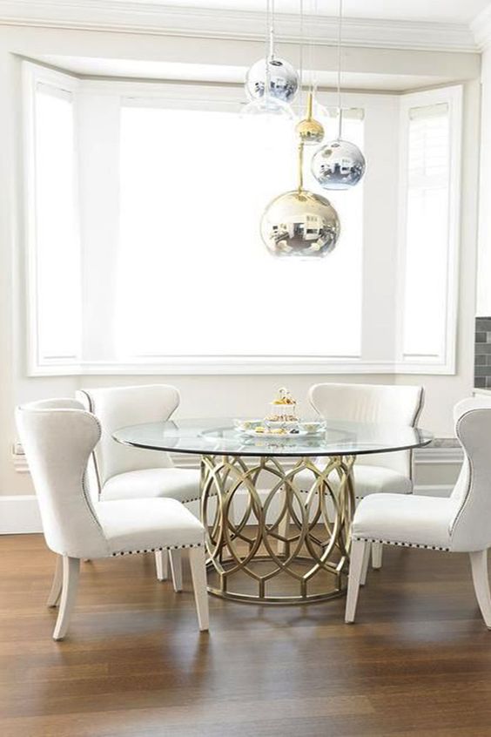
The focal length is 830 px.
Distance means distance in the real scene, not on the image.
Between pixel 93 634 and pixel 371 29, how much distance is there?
3.68m

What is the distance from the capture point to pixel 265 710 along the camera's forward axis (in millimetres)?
2557

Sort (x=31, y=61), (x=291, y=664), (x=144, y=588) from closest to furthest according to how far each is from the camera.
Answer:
(x=291, y=664) < (x=144, y=588) < (x=31, y=61)

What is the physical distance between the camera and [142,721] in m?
2.48

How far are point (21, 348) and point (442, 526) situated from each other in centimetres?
265

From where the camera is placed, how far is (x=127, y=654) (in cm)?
296

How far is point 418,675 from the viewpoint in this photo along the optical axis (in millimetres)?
2801

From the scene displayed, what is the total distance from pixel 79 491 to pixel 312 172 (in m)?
1.53

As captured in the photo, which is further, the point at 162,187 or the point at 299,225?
the point at 162,187

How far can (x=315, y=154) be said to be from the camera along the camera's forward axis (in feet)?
10.8

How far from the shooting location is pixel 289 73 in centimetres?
319

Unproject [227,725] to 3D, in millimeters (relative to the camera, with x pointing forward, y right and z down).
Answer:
(2465, -53, 1058)

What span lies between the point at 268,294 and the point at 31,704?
3.19 metres

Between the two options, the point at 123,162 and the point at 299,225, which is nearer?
the point at 299,225

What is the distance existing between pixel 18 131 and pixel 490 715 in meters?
3.77

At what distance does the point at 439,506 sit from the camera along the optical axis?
11.0ft

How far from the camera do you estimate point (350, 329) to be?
5352 millimetres

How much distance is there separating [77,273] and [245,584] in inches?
88.1

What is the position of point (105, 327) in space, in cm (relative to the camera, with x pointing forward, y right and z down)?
(511, -86, -25)

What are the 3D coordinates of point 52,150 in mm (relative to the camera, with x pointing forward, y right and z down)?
(4855, -1127, -1275)

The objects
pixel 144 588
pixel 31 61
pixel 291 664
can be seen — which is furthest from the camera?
pixel 31 61

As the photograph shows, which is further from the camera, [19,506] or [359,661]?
[19,506]

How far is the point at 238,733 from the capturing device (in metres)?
2.42
